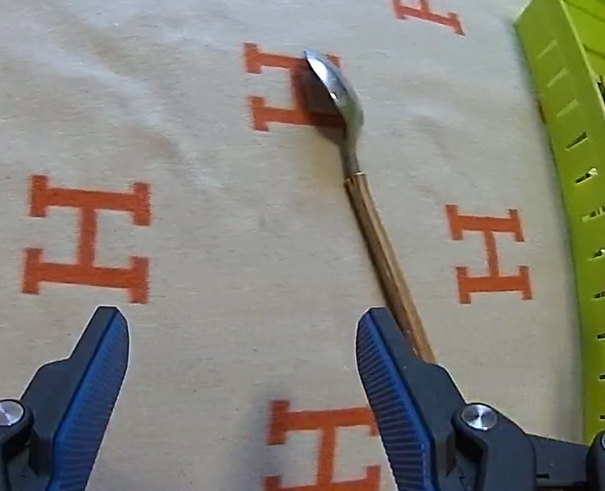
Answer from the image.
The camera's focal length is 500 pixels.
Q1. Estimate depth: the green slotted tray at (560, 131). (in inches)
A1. 9.8 inches or so.

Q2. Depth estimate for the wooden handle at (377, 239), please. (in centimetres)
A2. Maybe 20.1 centimetres.

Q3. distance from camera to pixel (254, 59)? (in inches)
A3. Maybe 8.2 inches.

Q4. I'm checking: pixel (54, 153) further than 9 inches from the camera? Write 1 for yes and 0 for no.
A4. 0

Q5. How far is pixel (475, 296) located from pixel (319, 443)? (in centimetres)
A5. The distance is about 9.4 centimetres.

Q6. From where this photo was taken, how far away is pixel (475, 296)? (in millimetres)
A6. Roughly 214 millimetres.

